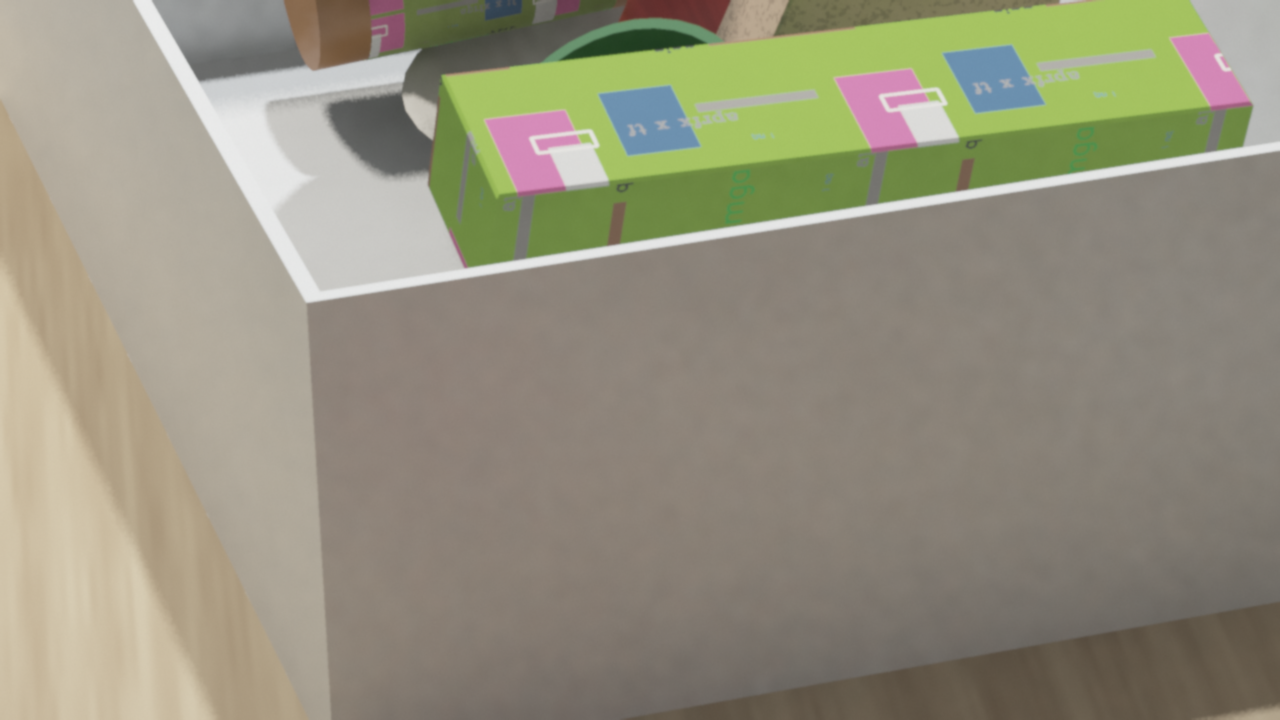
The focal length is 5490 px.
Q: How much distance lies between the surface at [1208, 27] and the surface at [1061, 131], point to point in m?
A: 0.2 metres
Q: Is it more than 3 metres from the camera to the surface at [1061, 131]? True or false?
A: False
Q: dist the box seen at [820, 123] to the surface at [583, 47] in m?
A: 0.1 metres
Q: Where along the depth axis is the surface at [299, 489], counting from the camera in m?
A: 1.2 metres
